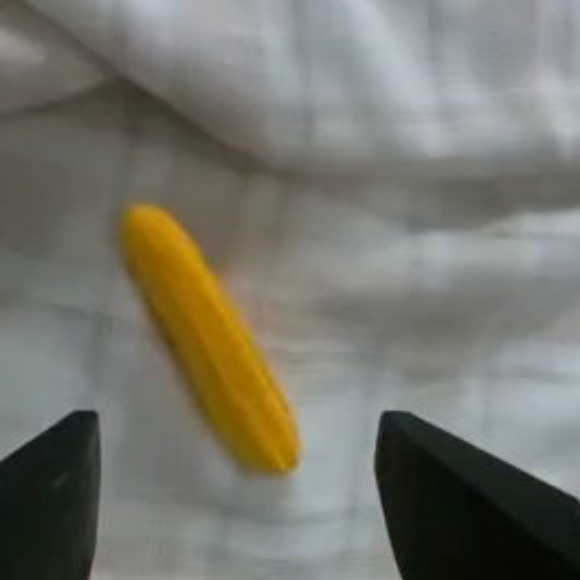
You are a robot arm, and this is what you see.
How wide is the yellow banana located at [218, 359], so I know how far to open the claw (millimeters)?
I'd say 15 mm.
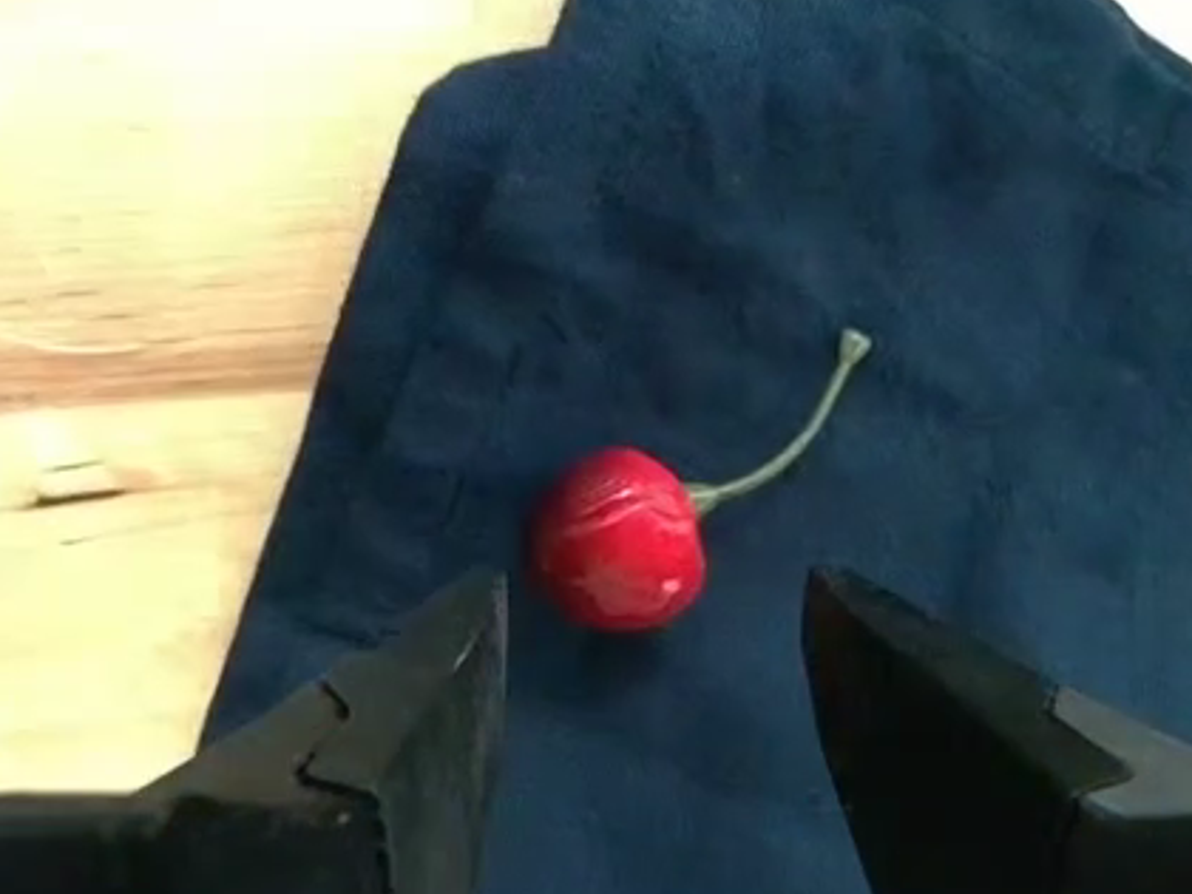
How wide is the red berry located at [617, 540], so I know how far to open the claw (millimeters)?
I'd say 20 mm.
